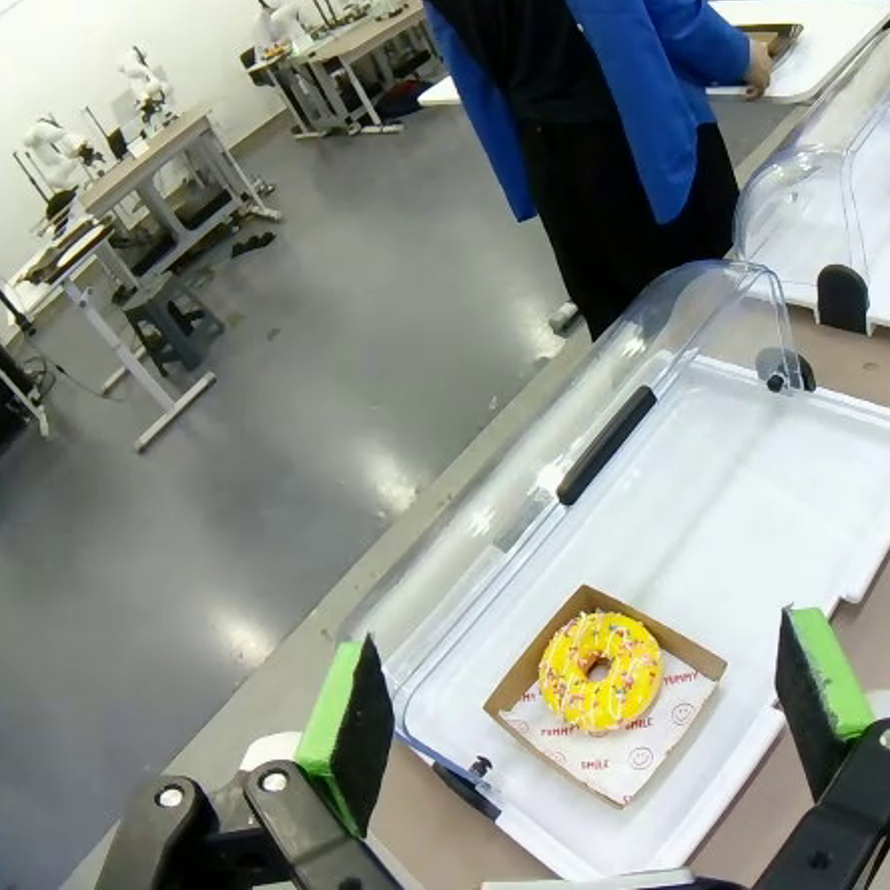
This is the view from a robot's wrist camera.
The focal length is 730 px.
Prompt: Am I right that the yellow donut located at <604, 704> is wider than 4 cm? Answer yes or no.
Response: yes

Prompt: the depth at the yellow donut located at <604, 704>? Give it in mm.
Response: 498 mm

